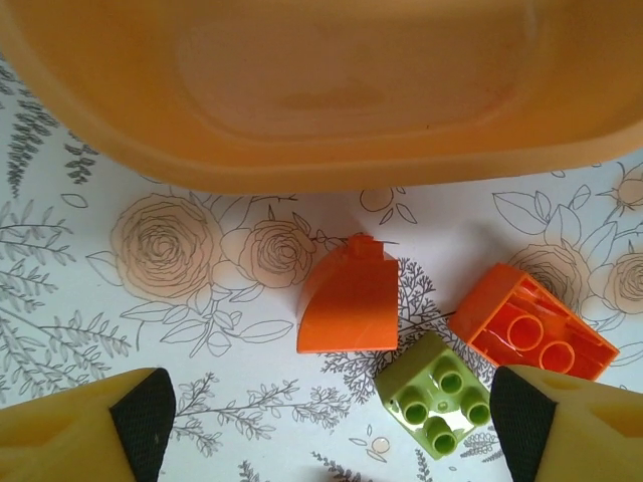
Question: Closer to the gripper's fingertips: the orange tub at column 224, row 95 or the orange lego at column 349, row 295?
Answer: orange lego

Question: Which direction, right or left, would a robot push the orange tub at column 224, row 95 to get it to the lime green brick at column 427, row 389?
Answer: right

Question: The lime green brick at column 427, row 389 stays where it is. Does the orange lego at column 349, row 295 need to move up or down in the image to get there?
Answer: down

